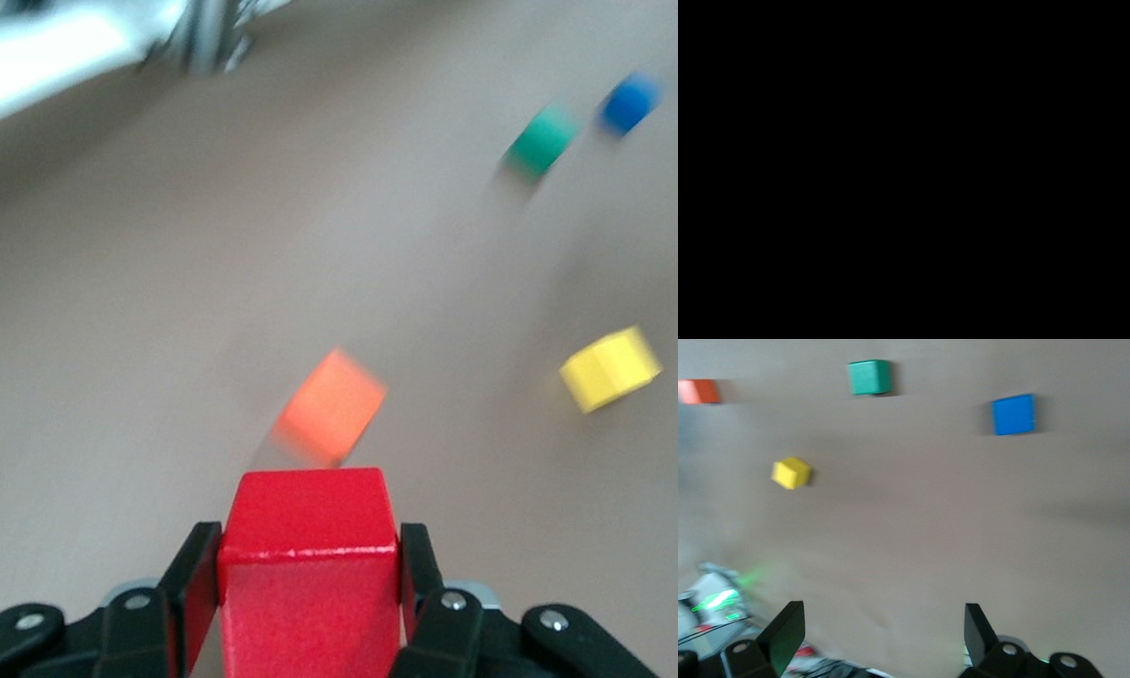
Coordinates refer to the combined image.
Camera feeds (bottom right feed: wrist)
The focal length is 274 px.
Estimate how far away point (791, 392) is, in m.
0.563
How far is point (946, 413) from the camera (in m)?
0.463
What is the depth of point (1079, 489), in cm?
43.2
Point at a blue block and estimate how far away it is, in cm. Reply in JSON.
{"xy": [1013, 414], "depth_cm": 38.2}
